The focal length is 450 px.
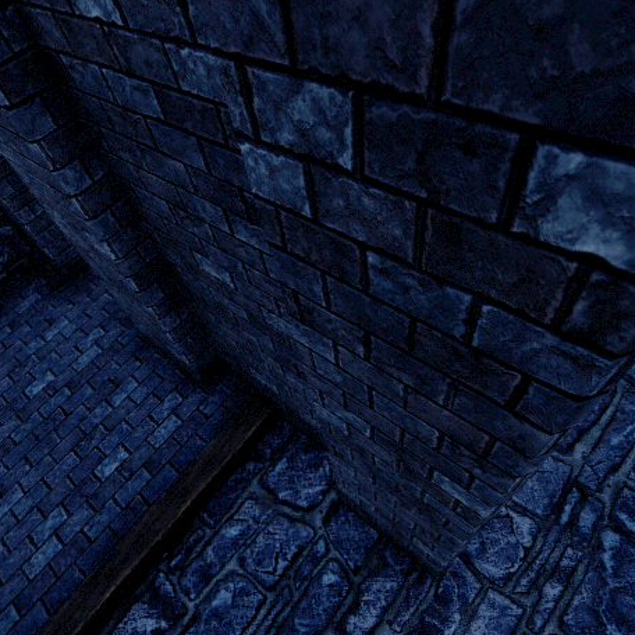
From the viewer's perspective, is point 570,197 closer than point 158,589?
Yes

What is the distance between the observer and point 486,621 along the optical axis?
3.50 meters

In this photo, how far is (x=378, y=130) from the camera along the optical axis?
0.82 metres

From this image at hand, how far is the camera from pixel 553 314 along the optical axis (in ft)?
2.84

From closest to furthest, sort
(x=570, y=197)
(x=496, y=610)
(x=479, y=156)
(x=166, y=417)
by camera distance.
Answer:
1. (x=570, y=197)
2. (x=479, y=156)
3. (x=496, y=610)
4. (x=166, y=417)

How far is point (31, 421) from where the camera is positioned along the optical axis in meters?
4.64

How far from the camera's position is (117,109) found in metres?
2.09

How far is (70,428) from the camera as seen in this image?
454 cm

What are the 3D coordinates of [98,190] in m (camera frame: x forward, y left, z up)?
(2.75, 1.40, 0.81)

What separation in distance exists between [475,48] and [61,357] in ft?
18.4

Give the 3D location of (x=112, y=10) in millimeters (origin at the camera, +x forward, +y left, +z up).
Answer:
(1579, 742, 1100)

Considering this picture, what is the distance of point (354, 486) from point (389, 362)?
204 cm

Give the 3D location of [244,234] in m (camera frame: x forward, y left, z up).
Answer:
(2.17, 0.36, 0.40)

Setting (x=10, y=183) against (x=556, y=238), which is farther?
(x=10, y=183)

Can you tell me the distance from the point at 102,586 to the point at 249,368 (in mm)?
2209

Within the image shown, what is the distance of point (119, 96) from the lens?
2.00 metres

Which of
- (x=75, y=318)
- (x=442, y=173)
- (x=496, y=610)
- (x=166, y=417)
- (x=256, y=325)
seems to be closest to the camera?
(x=442, y=173)

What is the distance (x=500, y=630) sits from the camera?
3465 millimetres

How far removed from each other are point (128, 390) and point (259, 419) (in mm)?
1579

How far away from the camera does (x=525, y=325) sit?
932 mm

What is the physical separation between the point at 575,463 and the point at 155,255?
4042mm

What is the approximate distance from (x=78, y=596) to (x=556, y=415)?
4136 millimetres

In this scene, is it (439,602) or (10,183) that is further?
(10,183)
